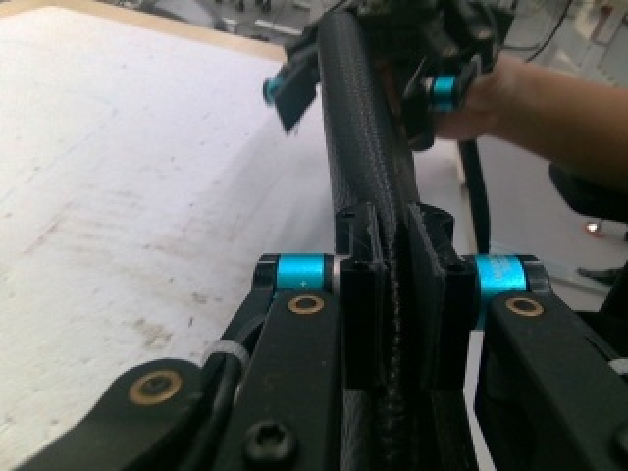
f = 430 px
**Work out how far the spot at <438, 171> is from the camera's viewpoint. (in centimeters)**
Roughly 39.4 centimeters from the viewpoint.

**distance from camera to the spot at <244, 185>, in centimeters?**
Roughly 32.7 centimeters.

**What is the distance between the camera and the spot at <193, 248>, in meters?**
The depth is 0.270 meters.

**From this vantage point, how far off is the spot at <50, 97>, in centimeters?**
Looks like 37.9 centimeters.

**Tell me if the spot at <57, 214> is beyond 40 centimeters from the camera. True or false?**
false

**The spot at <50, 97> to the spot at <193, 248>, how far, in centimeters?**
Estimated: 22.2 centimeters.

